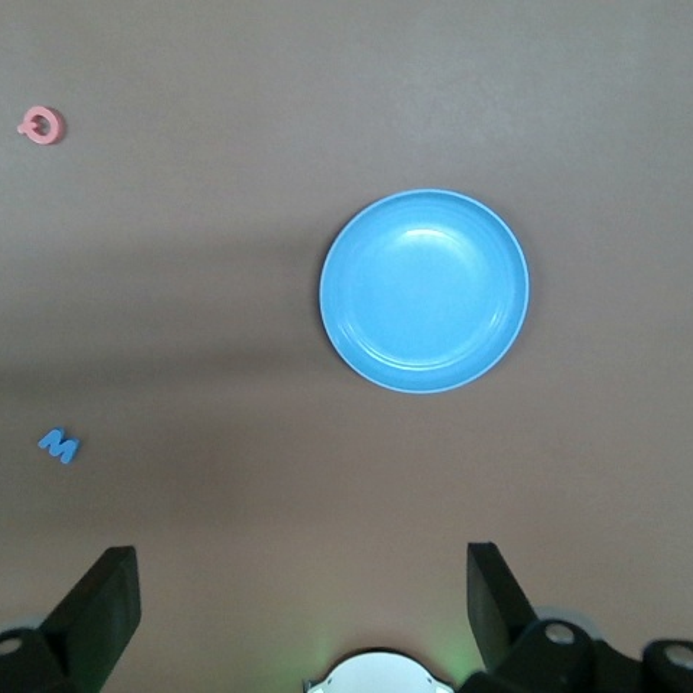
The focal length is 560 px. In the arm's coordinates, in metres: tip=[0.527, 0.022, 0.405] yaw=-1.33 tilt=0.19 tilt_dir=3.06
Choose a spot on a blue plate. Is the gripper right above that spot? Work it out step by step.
Blue plate: pixel (426, 282)
Spot straight below the gripper: (351, 288)
Error right in the image: about 0.073 m
Error up in the image: about 0.005 m
Image right, in the arm's axes = (cos(yaw), sin(yaw)) = (cos(-1.33), sin(-1.33)) = (0.238, -0.971)
Image up, in the arm's axes = (-sin(yaw), cos(yaw)) = (0.971, 0.238)
Move = error right * image right + error up * image up = 0.073 * (0.238, -0.971) + 0.005 * (0.971, 0.238) = (0.022, -0.070) m
Goal = tip + move = (0.527, 0.022) + (0.022, -0.070) = (0.549, -0.048) m
Distance to move = sqrt(0.022^2 + (-0.070)^2) = 0.073 m
Lined up (within 0.02 m)? 0.073 >= 0.02, so no
